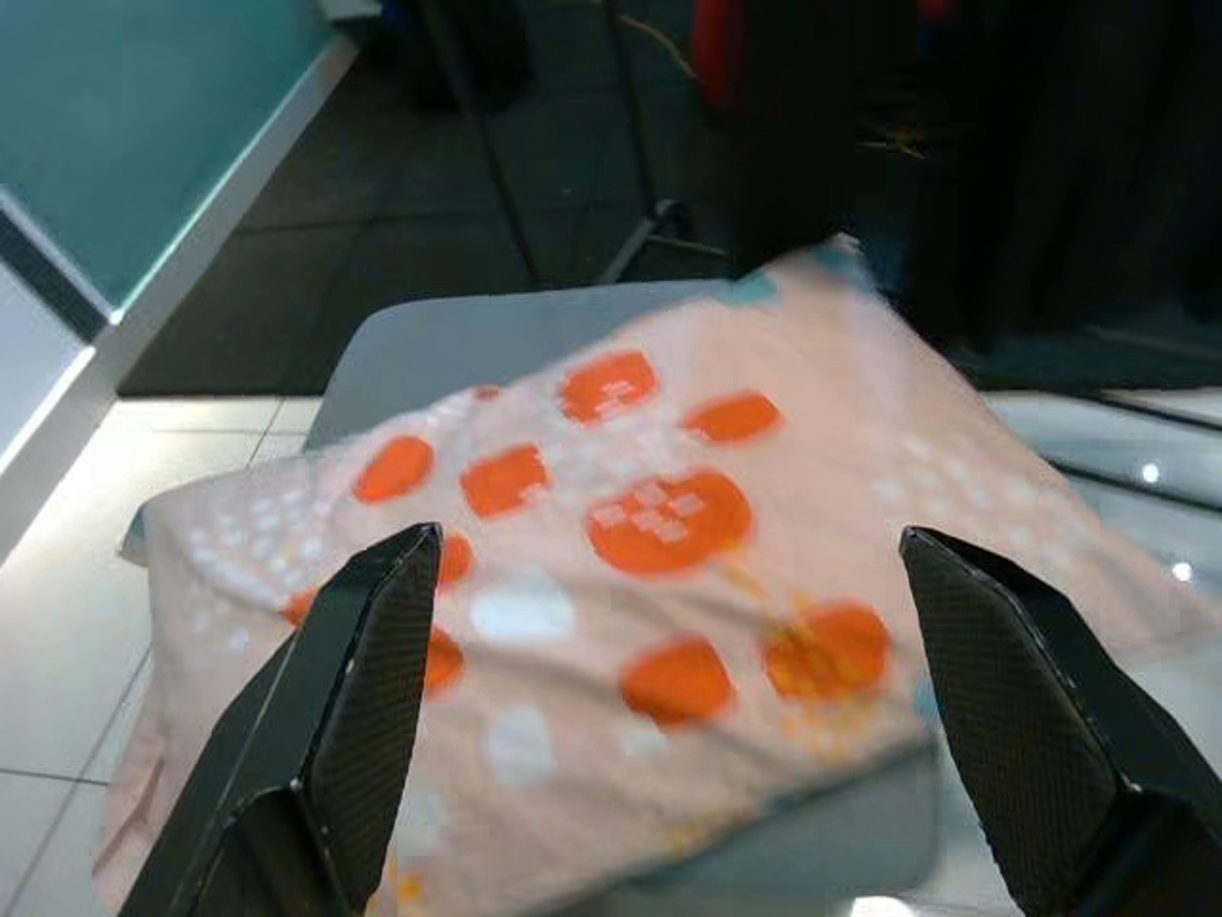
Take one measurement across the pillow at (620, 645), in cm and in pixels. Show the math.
Real size ≈ 30.8 cm
Endpoints: (521, 380), (697, 849)
Size in pixels = √((697 - 521)² + (849 - 380)²) = 501 px
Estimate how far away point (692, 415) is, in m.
0.47
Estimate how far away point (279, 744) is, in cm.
7.1
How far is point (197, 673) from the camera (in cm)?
45.9
